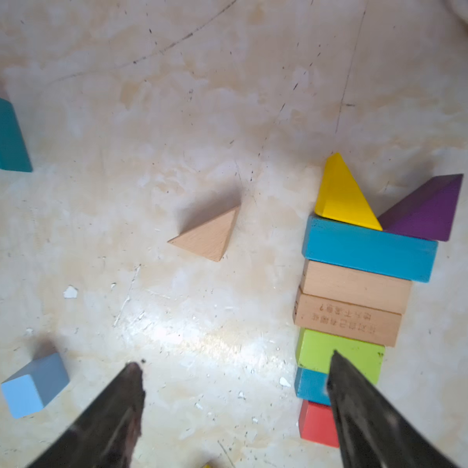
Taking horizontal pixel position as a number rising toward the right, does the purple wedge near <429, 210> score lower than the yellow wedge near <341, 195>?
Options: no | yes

no

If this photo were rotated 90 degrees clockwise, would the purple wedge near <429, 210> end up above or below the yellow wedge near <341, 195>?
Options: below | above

below

